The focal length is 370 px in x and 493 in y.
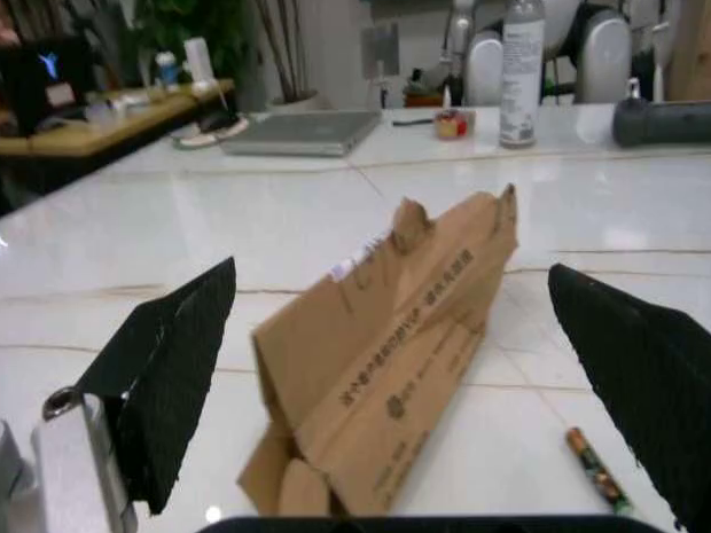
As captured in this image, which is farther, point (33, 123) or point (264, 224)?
point (33, 123)

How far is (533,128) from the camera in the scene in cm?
56.6

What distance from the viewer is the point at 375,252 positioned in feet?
0.908

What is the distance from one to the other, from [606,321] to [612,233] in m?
0.357

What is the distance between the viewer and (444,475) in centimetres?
23.1

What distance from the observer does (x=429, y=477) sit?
23.2cm

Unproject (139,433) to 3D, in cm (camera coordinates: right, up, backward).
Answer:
(-4.3, -2.5, -7.2)

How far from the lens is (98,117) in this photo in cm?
140.5

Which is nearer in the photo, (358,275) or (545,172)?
(358,275)

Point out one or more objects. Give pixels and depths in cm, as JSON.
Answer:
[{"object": "small battery-like stick", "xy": [593, 469], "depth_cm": 21.4}]

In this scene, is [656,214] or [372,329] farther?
[656,214]

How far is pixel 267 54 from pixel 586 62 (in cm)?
256.0

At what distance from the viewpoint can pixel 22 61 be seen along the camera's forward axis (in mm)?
1422

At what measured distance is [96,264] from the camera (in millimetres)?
517

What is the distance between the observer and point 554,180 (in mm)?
486

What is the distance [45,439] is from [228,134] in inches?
36.60

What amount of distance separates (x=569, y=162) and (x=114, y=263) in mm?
647

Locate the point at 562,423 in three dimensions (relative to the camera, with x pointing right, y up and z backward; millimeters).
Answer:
(137, -78, -243)
